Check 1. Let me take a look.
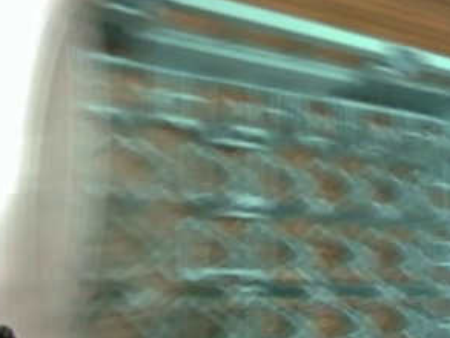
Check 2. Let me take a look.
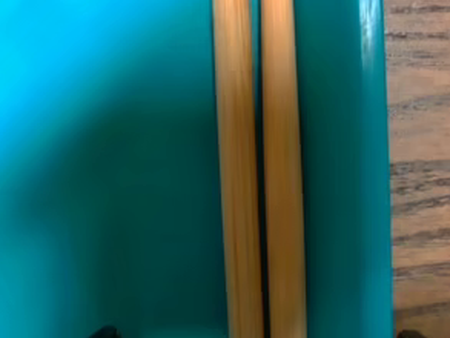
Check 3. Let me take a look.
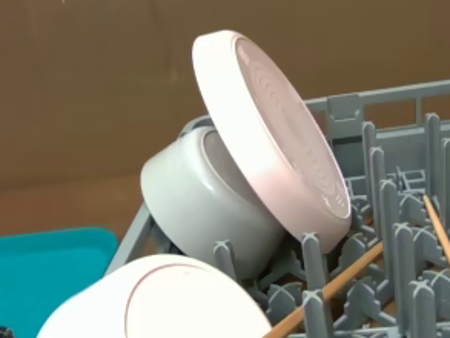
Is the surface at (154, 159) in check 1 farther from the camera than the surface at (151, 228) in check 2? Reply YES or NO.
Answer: YES.
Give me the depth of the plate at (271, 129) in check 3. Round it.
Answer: 30 cm.
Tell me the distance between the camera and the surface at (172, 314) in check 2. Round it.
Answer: 10 cm.
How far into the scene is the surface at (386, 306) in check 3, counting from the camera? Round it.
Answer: 35 cm.
